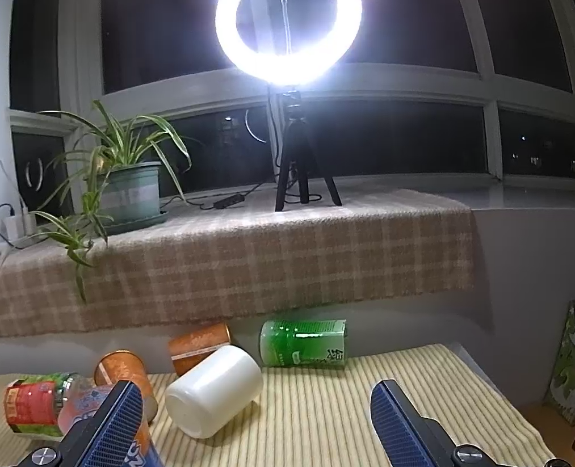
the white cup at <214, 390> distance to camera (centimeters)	31.0
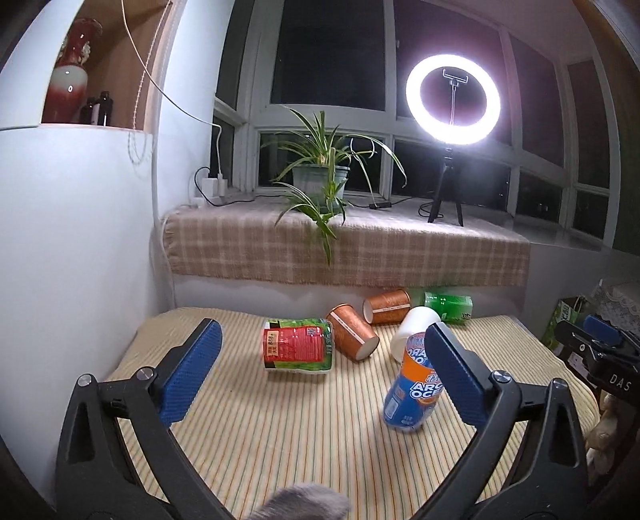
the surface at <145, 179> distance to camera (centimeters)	40.0
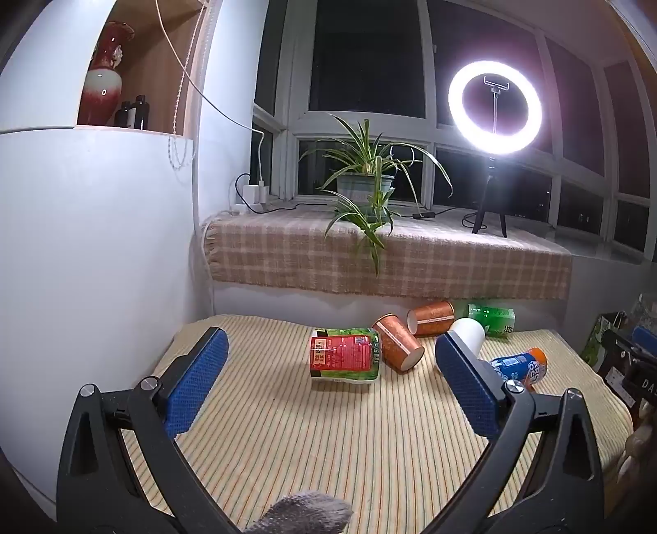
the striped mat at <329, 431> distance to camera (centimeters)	25.4
